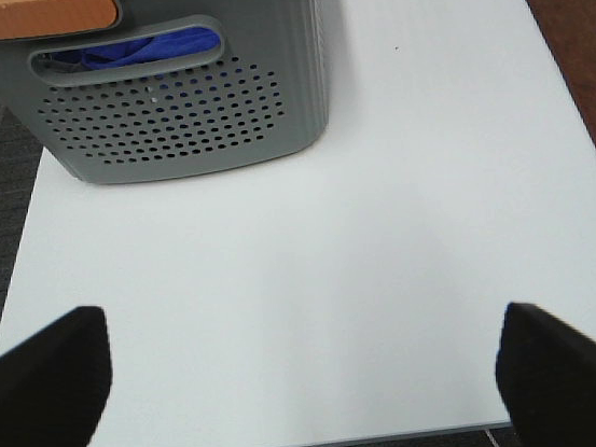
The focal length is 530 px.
Operator: depth from camera for the point at (337, 316)
Robot: Roughly 36.7 cm
Operator: Could you estimate how far the orange handle at (37, 12) is from the camera?
Robot: Roughly 28.6 cm
Operator: Is the point at (193, 442) less than 70 cm from the camera?
Robot: Yes
Operator: In this picture, how far from the camera is the point at (96, 441)?
Robot: Roughly 35.2 cm
Operator: what's the real distance the orange handle at (37, 12) to the point at (96, 441)
Robot: Roughly 26.2 cm
